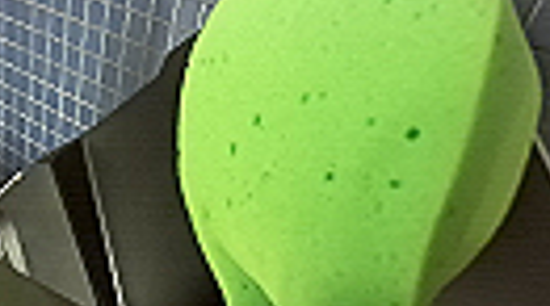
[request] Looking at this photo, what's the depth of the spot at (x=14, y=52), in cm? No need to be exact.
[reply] About 81 centimetres
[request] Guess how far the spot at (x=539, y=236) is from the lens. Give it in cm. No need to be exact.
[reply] About 20 centimetres
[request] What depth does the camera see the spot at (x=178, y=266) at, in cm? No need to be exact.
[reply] About 36 centimetres
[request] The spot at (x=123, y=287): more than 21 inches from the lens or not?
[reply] No
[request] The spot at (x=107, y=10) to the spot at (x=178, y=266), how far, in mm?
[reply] About 533 millimetres
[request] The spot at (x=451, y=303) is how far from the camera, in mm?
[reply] About 219 millimetres
